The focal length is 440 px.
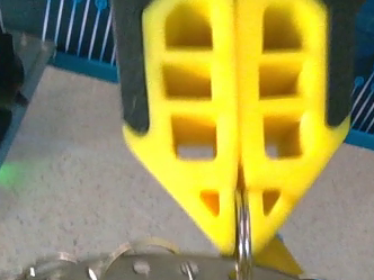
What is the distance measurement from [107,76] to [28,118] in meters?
0.184

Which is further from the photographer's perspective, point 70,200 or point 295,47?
point 70,200

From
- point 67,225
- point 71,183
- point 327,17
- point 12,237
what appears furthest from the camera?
point 71,183

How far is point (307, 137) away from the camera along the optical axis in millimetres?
98

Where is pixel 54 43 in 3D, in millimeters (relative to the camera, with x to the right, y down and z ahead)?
(-208, -153, 719)

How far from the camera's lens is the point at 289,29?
0.098 metres

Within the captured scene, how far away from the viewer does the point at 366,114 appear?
0.829 m

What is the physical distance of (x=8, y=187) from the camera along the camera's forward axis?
0.450m

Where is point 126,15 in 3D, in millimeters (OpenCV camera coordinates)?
(-12, -26, 92)

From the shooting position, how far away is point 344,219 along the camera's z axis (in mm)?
581

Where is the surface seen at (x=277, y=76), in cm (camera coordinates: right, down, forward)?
(2.0, -1.4, 9.7)

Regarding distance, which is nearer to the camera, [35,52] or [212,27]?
[212,27]

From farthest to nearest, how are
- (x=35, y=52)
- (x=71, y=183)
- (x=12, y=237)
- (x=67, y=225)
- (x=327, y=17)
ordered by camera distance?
(x=35, y=52) → (x=71, y=183) → (x=67, y=225) → (x=12, y=237) → (x=327, y=17)

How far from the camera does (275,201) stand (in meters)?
0.100

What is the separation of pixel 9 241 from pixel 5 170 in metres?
0.095

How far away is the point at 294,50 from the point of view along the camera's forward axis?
3.93 inches

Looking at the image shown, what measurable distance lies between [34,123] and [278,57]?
49.3 cm

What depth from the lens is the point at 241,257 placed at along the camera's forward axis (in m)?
0.100

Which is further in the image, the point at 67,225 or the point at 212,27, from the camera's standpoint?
the point at 67,225

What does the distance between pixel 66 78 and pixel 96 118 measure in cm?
10.1

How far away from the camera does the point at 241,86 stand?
95mm

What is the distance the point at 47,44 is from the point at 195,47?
0.655 metres
